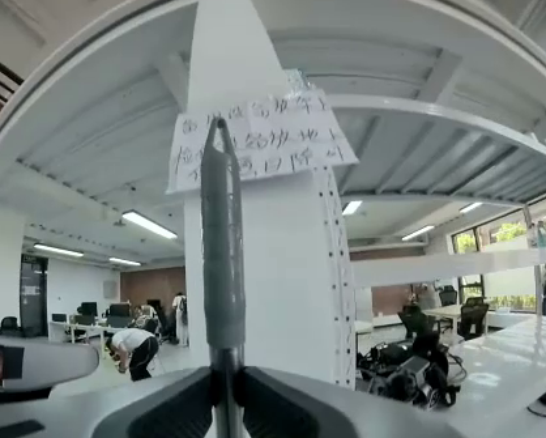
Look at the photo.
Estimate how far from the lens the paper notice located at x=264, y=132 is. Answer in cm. 33.5 centimeters.
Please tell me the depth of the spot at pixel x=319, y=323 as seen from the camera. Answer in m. 0.243 meters.
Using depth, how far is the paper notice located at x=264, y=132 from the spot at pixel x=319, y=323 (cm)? 30.7 centimeters.
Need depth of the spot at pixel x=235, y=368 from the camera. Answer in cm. 8.2 centimeters.
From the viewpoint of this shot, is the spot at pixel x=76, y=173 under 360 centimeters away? Yes.
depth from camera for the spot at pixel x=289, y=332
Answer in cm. 23.9 centimeters.
